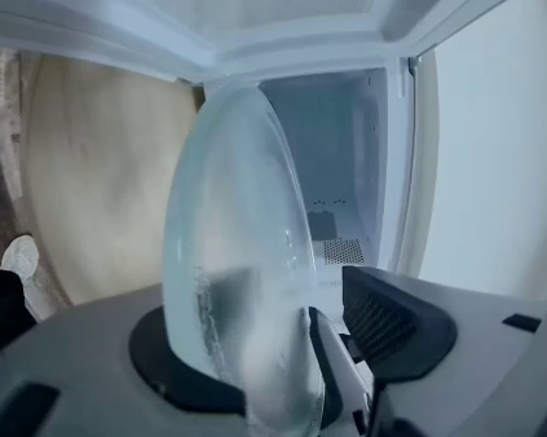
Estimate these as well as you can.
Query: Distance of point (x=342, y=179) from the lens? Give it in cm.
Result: 47.6cm
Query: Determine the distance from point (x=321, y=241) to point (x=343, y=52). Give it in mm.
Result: 319mm
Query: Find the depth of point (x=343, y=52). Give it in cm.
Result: 12.0cm
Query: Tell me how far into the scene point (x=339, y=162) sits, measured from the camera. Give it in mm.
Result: 454mm
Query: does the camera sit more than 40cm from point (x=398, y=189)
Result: no
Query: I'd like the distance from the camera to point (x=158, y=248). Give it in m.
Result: 0.177m
